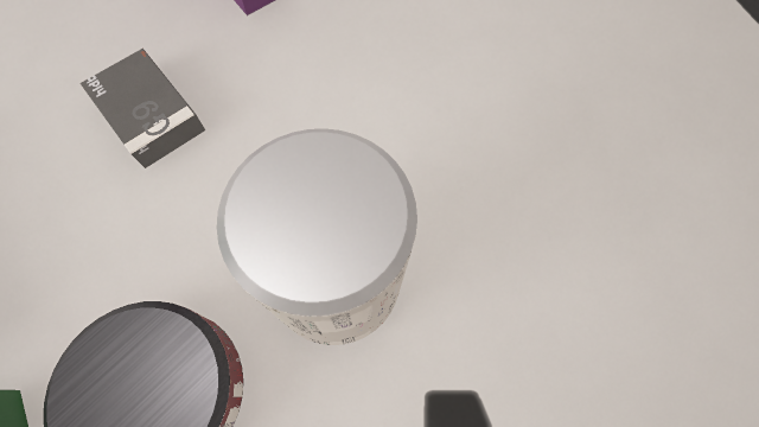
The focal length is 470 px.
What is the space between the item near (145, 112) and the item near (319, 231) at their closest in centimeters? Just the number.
9.6
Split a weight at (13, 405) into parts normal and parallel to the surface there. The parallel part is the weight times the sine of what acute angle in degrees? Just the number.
90
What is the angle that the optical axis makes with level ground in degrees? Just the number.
69
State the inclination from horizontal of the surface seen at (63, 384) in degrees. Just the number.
0
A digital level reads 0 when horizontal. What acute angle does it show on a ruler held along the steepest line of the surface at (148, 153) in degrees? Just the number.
90
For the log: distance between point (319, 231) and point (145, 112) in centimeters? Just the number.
18.4
